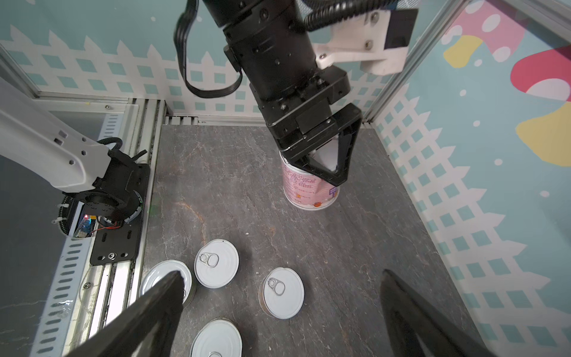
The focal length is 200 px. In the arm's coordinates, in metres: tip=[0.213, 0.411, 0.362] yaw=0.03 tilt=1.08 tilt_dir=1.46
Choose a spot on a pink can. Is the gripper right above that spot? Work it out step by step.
Pink can: at (308, 191)
Spot straight below the gripper: (231, 308)
Gap right in the picture ~ 0.053 m
Gap up in the picture ~ 0.093 m
Picture right, in the arm's axes = (cos(yaw), sin(yaw)) = (cos(0.03), sin(0.03)) = (1.000, 0.030)
Picture up, in the arm's axes = (-sin(yaw), cos(yaw)) = (-0.030, 1.000)
Move = gap right * picture right + gap up * picture up = 0.053 * (1.000, 0.030) + 0.093 * (-0.030, 1.000) = (0.050, 0.095) m
New position = tip + move = (0.213, 0.411) + (0.050, 0.095) = (0.263, 0.506) m
Length of the move = sqrt(0.050**2 + 0.095**2) = 0.107 m
Lined up (within 0.02 m)? 0.107 >= 0.02, so no
